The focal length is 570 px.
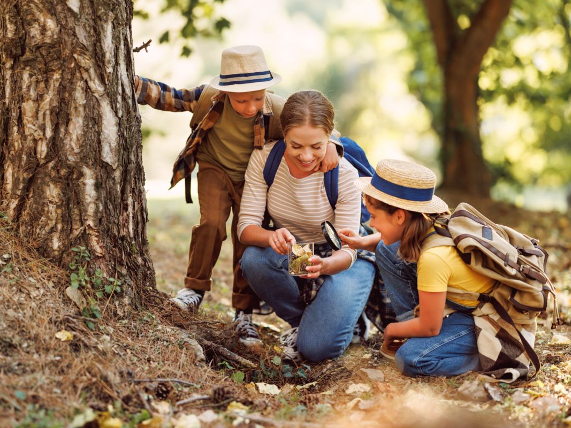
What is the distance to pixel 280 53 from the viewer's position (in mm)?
33157

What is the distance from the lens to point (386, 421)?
2.46 meters

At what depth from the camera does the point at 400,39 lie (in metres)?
21.0

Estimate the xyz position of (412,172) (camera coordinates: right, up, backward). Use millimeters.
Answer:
(655, 216, -2947)

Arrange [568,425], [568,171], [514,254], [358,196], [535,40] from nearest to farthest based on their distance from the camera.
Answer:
1. [568,425]
2. [514,254]
3. [358,196]
4. [535,40]
5. [568,171]

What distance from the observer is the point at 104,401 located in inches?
93.1

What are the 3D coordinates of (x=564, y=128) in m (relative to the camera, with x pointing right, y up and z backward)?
(7.94, 2.45, -16.39)

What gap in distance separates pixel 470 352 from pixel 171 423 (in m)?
1.63

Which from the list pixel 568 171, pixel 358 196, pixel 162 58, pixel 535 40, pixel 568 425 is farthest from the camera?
pixel 568 171

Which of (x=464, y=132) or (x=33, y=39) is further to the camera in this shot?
(x=464, y=132)

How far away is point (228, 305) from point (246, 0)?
3650cm

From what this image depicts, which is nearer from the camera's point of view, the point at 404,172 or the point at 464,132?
the point at 404,172

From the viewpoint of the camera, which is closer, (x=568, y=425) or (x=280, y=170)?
(x=568, y=425)

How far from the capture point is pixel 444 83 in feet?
29.8

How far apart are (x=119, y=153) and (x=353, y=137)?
23.1 metres

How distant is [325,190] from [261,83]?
29.7 inches

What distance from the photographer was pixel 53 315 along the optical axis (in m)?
2.62

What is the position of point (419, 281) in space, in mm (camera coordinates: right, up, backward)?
(674, -337, -2873)

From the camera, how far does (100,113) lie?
9.24ft

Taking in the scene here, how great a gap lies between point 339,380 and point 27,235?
181cm

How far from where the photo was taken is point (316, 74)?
103 ft

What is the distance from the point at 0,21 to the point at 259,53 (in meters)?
1.44

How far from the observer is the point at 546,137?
1794 centimetres
